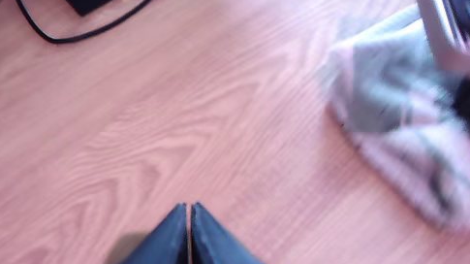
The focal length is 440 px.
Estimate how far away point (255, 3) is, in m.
0.386
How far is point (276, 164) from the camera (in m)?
0.297
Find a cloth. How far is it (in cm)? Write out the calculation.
Pixel: (391, 97)
Endpoints: (366, 161), (452, 107)
Size in pixels = √((452 - 366)² + (161 - 107)²) = 102 px
True size ≈ 7.1 cm
Distance = focal length × true size / size in pixels = 440 × 7.1 / 102 = 30.6 cm
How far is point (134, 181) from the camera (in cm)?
30.4
